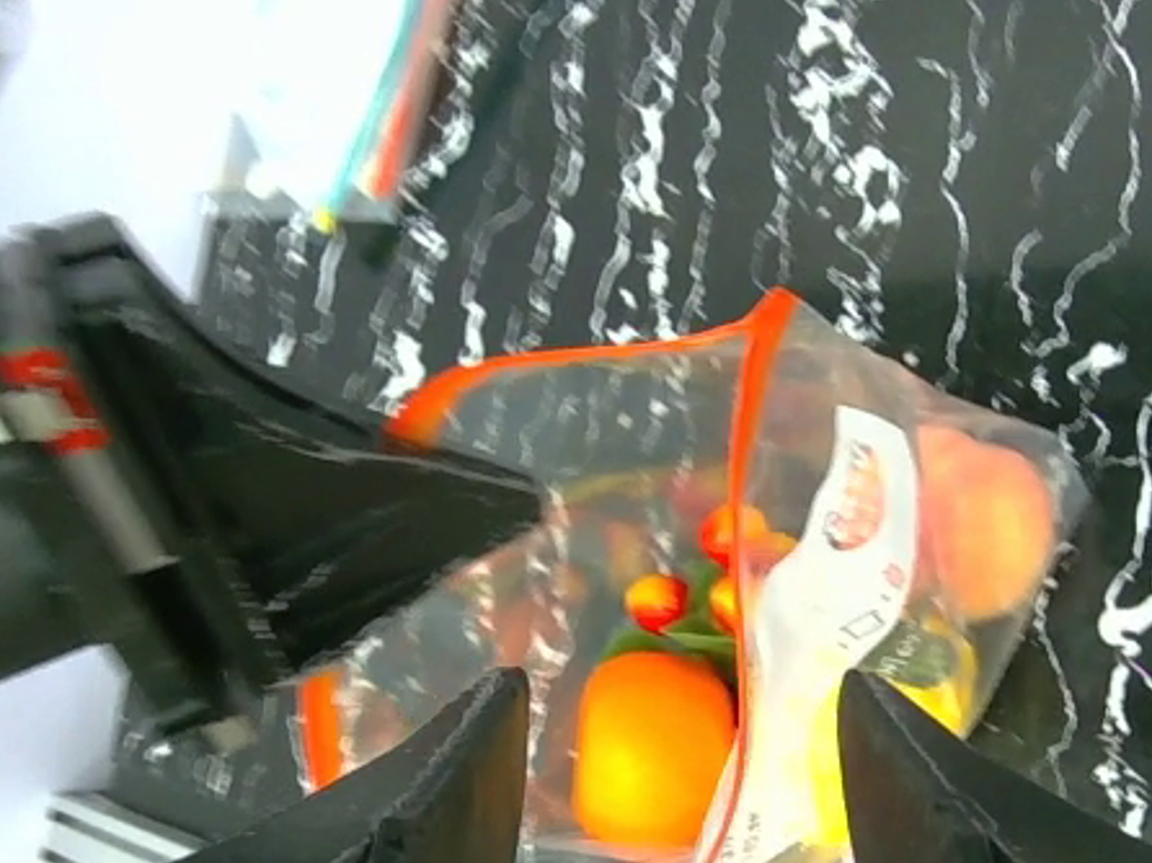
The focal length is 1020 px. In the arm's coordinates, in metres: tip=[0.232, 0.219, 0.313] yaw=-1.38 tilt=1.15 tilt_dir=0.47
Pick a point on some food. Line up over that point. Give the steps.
Food: at (657, 709)
Spot straight below the gripper: (1081, 738)
Offset right in the picture: about -0.121 m
Offset up in the picture: about 0.010 m
Picture right, in the arm's axes = (cos(yaw), sin(yaw)) = (cos(-1.38), sin(-1.38)) = (0.190, -0.982)
Picture up, in the arm's axes = (-sin(yaw), cos(yaw)) = (0.982, 0.190)
Move = offset right * picture right + offset up * picture up = -0.121 * (0.190, -0.982) + 0.010 * (0.982, 0.190) = (-0.013, 0.121) m
New position = tip + move = (0.232, 0.219) + (-0.013, 0.121) = (0.219, 0.340) m
Distance to move = sqrt((-0.013)^2 + 0.121^2) = 0.122 m
Lined up before the move (within 0.02 m)? 0.122 >= 0.02, so no
